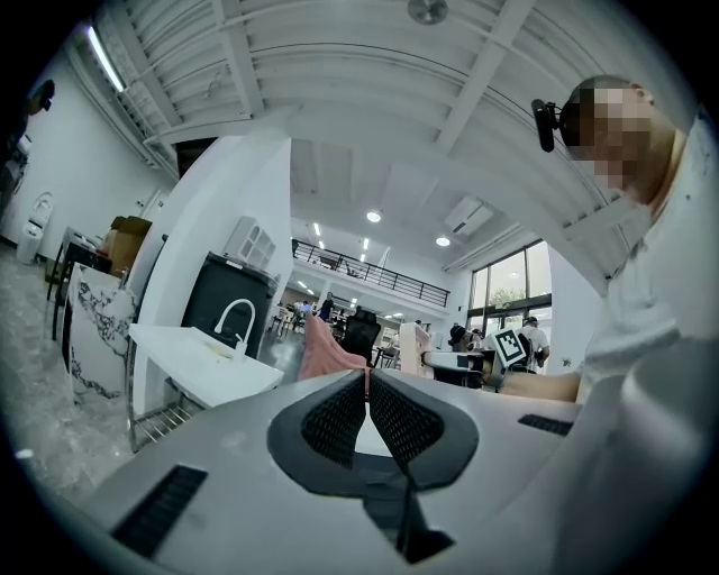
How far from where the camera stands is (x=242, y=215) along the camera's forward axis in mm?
2135

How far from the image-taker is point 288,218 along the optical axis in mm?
3580

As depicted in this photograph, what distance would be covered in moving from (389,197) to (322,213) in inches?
112.67

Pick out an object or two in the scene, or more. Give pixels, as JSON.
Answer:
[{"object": "sink", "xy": [198, 361]}]

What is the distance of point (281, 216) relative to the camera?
323.8 centimetres

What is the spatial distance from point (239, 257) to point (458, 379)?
2.846 meters

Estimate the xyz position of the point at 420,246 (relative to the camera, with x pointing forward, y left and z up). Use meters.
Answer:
(7.004, -2.511, 1.751)

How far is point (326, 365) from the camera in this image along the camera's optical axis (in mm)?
1158

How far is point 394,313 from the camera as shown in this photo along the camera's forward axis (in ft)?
22.705

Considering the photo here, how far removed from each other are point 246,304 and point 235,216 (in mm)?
1768

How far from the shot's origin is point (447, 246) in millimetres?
6444

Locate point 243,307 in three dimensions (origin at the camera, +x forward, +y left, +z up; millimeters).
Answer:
(1081, 865, -147)

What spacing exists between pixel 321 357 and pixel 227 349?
2.066ft

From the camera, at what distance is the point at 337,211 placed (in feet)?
21.730

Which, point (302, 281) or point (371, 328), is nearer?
point (371, 328)

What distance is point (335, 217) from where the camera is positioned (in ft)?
22.216

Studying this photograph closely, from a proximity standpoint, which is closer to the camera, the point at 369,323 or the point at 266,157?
the point at 266,157

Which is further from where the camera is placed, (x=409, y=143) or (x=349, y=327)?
(x=349, y=327)
